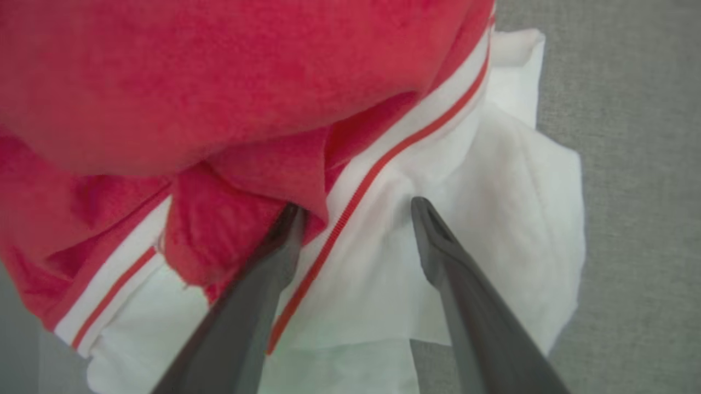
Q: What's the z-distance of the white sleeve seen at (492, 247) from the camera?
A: 3.5 in
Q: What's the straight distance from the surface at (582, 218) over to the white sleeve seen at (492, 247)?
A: 1.2 in
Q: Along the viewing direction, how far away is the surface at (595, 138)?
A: 4.0 in
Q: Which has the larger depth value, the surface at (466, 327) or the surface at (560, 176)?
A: The surface at (560, 176)
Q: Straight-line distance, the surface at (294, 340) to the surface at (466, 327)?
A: 2.6 in
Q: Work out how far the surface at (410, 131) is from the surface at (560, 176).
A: 2.0 in
